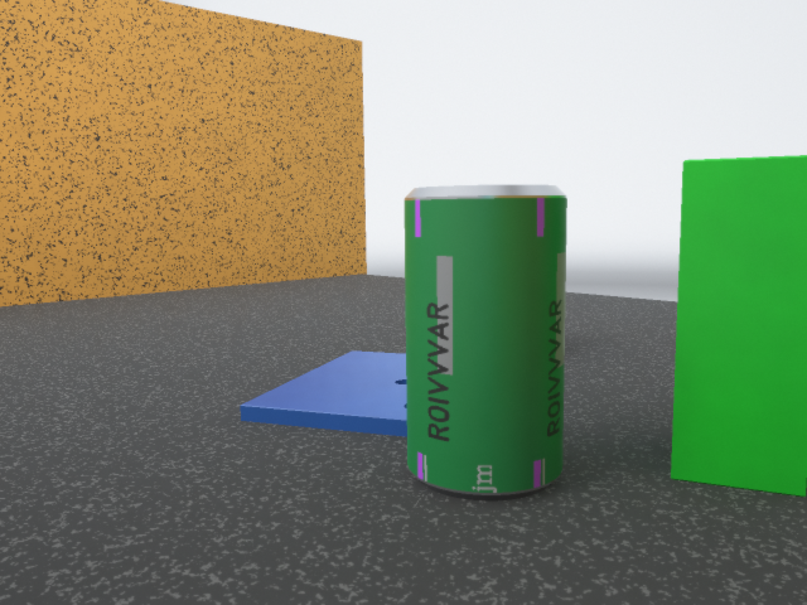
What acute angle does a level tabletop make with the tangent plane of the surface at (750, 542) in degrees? 0
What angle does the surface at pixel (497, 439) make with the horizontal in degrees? 90
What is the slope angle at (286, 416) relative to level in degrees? 89
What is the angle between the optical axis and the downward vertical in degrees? 83
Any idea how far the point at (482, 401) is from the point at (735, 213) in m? 0.122
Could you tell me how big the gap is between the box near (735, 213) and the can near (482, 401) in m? 0.044
